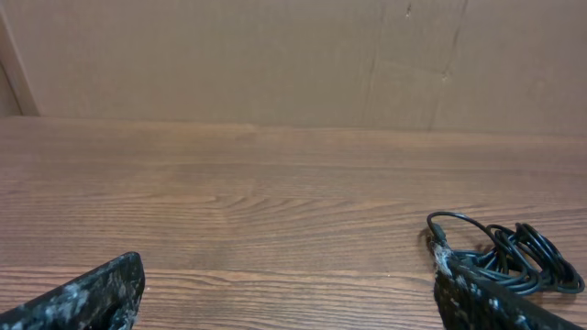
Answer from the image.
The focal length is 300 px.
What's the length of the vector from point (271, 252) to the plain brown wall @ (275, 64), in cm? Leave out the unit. 37.4
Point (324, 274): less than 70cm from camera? Yes.
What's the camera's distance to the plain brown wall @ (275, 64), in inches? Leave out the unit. 22.2
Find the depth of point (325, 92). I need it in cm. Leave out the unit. 59.3
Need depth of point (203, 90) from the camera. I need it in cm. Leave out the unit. 58.6
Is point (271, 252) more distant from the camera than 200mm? Yes.
